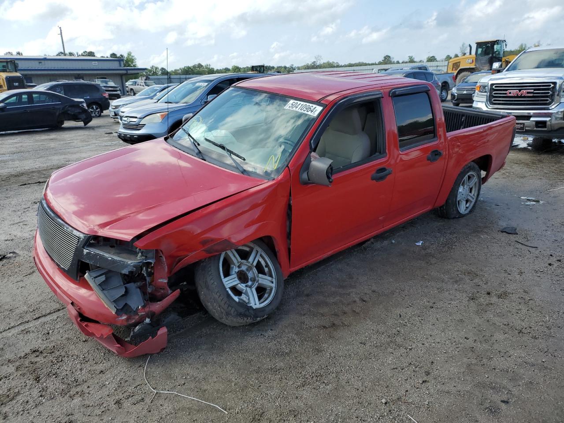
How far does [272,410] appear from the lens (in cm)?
262

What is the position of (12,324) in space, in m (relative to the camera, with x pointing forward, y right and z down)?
(3.38, -2.14, 0.90)

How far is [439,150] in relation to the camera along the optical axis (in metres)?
4.58

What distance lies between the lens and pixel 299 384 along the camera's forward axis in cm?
282

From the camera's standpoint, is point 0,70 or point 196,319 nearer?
point 196,319

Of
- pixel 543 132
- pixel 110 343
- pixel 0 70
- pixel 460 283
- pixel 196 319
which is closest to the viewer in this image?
pixel 110 343

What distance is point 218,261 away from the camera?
10.2 feet

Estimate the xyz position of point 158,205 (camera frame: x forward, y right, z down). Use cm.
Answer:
(291, -84, -4)

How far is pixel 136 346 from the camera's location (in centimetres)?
287

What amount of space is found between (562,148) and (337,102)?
889 centimetres

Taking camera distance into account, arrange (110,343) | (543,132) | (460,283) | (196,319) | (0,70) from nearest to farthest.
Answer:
1. (110,343)
2. (196,319)
3. (460,283)
4. (543,132)
5. (0,70)

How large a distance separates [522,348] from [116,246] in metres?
3.01

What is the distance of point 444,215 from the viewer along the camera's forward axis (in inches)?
218

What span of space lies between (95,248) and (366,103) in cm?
266

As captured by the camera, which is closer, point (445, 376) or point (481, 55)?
point (445, 376)

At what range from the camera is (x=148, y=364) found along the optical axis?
2980mm

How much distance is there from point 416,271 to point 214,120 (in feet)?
8.21

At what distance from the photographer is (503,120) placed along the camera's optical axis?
223 inches

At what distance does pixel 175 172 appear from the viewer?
133 inches

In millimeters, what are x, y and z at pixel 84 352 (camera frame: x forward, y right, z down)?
(3086, -1426, 1021)

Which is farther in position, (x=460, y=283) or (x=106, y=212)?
(x=460, y=283)

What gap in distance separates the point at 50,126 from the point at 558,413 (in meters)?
16.7

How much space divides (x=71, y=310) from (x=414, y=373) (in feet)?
7.77
